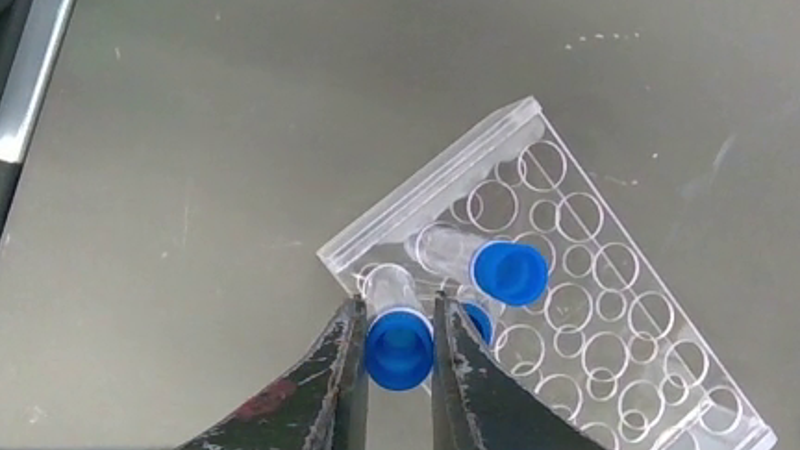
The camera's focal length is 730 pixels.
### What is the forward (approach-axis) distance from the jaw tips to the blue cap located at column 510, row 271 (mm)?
8

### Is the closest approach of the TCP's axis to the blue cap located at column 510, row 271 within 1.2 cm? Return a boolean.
False

